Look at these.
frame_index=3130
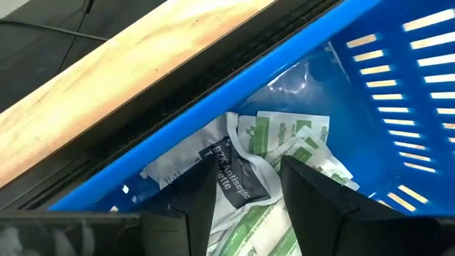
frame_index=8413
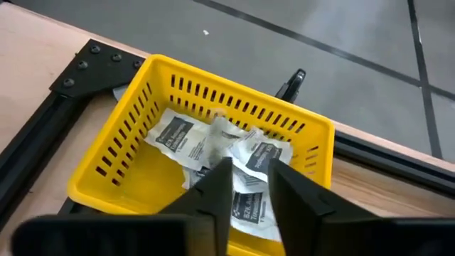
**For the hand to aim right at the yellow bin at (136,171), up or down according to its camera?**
Down.

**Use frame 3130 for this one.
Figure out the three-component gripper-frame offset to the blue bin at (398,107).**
6.9 centimeters right, then 2.9 centimeters up, then 0.8 centimeters forward.

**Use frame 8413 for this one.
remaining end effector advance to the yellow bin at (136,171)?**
6.4 centimeters.

